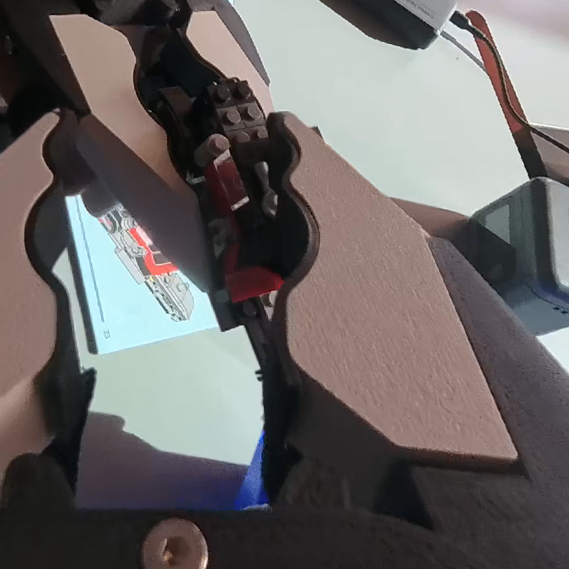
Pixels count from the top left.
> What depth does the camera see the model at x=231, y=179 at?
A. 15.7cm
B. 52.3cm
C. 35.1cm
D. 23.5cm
A
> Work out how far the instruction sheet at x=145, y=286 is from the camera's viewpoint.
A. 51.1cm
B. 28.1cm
B
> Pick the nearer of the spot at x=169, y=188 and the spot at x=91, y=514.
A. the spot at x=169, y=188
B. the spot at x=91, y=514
B
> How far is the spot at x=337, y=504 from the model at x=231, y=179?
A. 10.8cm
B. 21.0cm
A
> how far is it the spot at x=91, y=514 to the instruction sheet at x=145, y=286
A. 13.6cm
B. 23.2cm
B
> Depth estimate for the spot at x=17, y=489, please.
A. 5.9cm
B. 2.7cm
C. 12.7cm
A
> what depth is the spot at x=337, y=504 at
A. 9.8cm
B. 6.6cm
B
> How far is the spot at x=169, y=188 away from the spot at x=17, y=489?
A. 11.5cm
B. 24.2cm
A
